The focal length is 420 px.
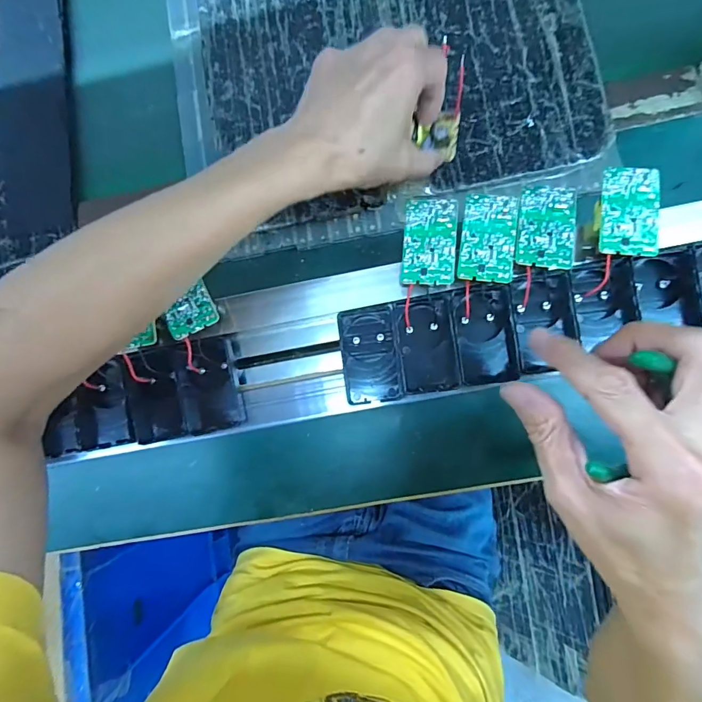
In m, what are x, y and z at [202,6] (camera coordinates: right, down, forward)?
(-0.151, -0.349, 0.426)

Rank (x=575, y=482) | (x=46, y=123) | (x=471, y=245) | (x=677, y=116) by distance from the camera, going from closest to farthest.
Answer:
1. (x=575, y=482)
2. (x=471, y=245)
3. (x=677, y=116)
4. (x=46, y=123)

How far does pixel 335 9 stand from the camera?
0.411 meters

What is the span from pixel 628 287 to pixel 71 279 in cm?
35.6

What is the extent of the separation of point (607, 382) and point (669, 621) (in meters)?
0.121

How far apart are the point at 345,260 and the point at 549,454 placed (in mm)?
257

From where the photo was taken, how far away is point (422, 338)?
33.0cm

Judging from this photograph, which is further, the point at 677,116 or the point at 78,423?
the point at 677,116

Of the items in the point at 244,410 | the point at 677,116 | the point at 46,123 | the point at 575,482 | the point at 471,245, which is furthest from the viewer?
the point at 46,123

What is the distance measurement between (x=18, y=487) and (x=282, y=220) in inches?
11.17

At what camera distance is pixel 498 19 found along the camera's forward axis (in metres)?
0.392

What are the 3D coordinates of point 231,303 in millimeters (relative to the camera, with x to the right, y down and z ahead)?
(-101, -40, 356)

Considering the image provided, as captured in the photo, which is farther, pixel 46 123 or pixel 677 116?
pixel 46 123

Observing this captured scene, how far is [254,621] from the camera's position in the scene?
1.374ft

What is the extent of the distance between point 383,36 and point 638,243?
0.737 ft

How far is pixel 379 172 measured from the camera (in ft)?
0.968

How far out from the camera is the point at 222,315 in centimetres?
35.1

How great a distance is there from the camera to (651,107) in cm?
38.1

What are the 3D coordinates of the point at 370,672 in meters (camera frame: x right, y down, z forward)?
(0.018, 0.284, 0.371)

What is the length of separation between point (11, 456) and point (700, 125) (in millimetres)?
574

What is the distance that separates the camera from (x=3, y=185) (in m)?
0.434

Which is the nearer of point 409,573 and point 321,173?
point 321,173

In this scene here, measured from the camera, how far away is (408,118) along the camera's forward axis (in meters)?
0.283
